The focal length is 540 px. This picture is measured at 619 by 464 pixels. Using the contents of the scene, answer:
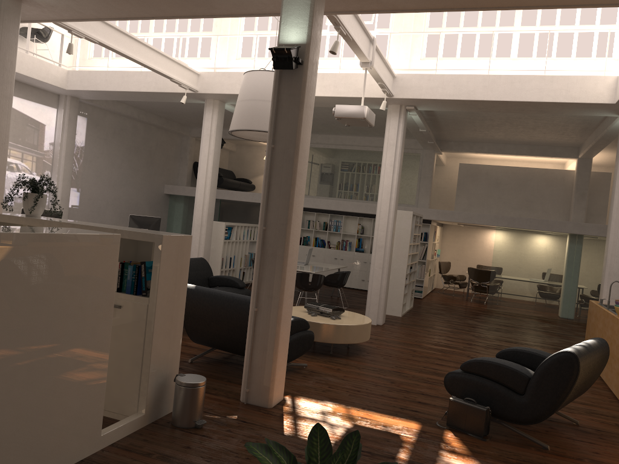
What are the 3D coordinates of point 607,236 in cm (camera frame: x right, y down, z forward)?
(607, 9, 1090)

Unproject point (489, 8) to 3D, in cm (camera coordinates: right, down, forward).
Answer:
(218, -271, 649)

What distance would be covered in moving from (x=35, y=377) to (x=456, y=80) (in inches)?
378

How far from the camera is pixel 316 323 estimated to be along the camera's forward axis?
8.72 meters

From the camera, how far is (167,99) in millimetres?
14298

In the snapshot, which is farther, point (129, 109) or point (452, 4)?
point (129, 109)

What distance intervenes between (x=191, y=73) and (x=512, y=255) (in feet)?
36.0

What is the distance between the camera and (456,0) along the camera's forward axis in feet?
21.0

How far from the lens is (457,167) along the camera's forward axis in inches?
852

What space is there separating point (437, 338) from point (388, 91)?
17.3 feet

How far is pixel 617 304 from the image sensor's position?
8747 millimetres

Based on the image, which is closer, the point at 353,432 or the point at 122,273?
the point at 353,432

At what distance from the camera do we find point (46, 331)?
13.1 feet

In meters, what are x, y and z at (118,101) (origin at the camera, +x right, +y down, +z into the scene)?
(-6.09, -4.15, 17.07)

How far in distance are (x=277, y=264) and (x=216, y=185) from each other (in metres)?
8.23

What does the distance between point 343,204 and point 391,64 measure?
21.1ft

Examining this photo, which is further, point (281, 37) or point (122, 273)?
point (281, 37)

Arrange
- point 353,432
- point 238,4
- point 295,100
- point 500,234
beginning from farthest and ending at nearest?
point 500,234 > point 238,4 > point 295,100 > point 353,432

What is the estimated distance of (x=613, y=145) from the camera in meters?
15.7

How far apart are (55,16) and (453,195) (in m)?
16.6

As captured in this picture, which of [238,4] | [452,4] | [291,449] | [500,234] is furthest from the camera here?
[500,234]

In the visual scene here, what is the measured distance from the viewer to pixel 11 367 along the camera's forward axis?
374cm

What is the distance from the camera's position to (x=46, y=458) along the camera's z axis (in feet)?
13.6
